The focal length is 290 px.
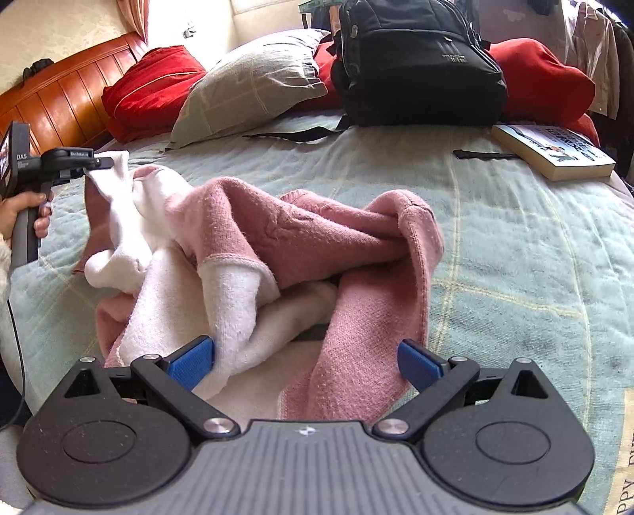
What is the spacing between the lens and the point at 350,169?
0.41 meters

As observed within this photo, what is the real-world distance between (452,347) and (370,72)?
445 millimetres

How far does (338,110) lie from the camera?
24.49 inches

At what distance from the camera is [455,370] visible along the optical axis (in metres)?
0.08

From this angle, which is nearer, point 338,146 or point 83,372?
point 83,372

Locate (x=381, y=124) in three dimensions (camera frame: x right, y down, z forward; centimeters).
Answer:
(14.9, -29.4, 52.4)

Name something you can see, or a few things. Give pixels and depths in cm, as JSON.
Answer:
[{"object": "green bedspread", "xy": [515, 246], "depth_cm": 26.3}]

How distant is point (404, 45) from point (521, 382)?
1.822 feet

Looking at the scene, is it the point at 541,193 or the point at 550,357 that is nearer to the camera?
the point at 550,357

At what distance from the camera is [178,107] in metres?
0.80

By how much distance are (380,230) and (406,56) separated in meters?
0.43

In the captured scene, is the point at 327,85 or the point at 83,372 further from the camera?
the point at 327,85

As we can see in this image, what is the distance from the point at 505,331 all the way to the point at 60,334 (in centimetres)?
50.0

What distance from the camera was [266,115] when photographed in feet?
2.02

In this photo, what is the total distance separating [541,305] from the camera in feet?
0.69

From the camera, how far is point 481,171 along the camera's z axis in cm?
37.0

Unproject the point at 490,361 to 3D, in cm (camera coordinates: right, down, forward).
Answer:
(14.2, 7.0, 18.9)

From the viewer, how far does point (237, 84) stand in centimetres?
60.8
